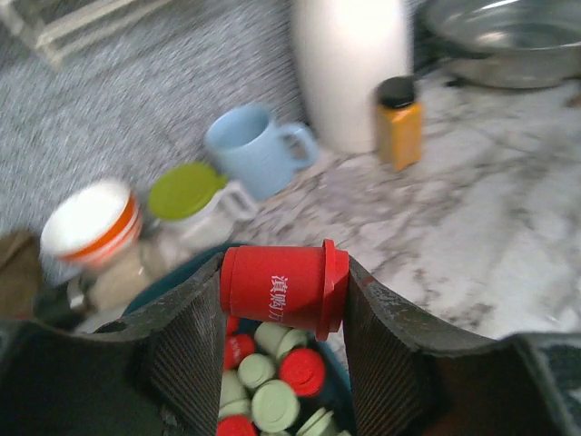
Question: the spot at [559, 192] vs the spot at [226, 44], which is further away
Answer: The spot at [226, 44]

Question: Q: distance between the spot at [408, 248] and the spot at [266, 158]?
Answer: Approximately 19.2 cm

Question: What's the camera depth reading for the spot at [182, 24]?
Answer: Approximately 41.8 cm

